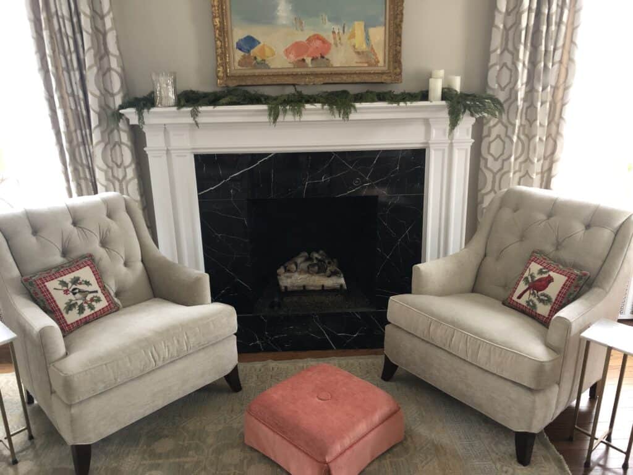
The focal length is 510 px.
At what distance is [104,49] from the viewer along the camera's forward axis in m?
2.94

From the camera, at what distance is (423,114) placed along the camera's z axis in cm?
291

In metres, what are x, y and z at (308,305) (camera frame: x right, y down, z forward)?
(-0.05, 0.43, 3.25)

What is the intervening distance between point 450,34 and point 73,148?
2328 millimetres

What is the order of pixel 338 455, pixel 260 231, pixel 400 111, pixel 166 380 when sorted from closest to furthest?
pixel 338 455 < pixel 166 380 < pixel 400 111 < pixel 260 231

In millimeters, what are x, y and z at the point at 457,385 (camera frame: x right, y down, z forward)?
(614, 644, 2236)

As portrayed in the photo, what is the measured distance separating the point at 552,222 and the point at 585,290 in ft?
1.20

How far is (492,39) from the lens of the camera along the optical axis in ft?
9.73

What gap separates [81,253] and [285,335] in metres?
1.23

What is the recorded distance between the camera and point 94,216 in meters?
2.52

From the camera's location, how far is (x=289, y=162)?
3.04 meters

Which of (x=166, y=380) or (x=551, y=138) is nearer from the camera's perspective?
(x=166, y=380)

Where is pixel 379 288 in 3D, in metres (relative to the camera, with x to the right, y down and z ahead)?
(0.40, 0.33, 3.28)

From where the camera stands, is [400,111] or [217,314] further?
[400,111]

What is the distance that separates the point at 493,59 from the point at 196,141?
1788 mm

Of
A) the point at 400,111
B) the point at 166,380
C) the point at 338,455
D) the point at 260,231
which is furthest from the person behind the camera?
the point at 260,231

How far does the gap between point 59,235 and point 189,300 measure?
67cm

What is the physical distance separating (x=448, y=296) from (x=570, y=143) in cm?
140

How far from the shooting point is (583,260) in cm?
229

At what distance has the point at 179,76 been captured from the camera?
304cm

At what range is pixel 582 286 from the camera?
2232 millimetres

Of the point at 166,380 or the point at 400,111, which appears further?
the point at 400,111

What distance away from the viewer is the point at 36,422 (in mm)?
2363
